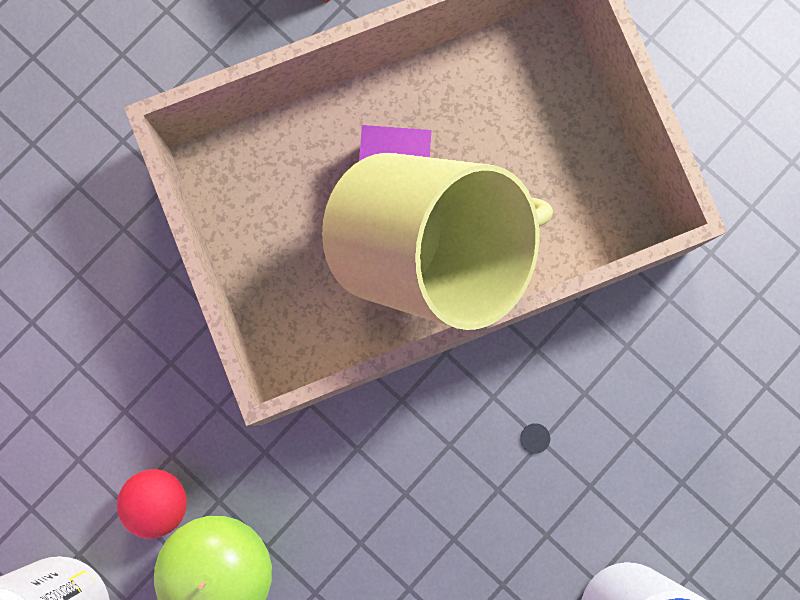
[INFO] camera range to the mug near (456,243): 24.0 inches
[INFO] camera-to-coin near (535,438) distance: 25.3 inches
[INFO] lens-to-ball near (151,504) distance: 23.4 inches
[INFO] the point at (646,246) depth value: 25.9 inches
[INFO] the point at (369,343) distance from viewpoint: 25.4 inches
